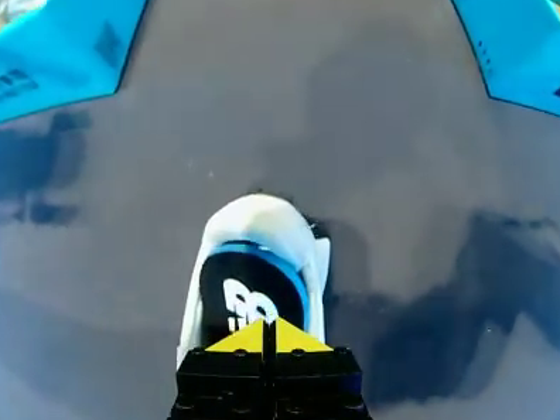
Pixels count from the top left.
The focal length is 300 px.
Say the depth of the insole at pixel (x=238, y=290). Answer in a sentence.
The camera is 138 mm from the insole at pixel (x=238, y=290).

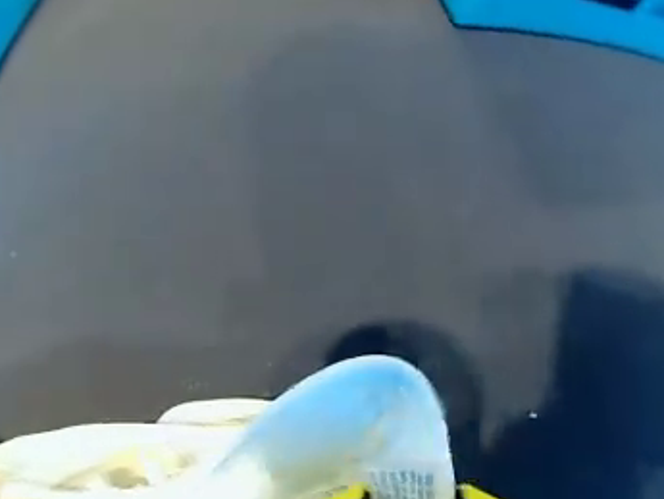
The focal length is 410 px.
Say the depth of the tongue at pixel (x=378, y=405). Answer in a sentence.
The camera is 111 mm from the tongue at pixel (x=378, y=405).

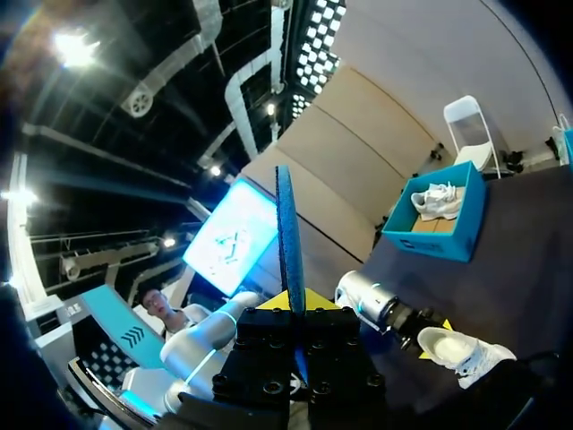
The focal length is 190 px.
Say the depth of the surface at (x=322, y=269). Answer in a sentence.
The camera is 2051 mm from the surface at (x=322, y=269).

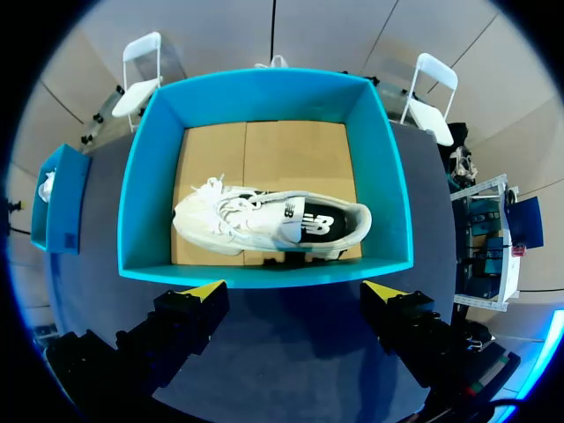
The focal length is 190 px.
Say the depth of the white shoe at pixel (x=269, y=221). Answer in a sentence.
The camera is 215 mm from the white shoe at pixel (x=269, y=221).

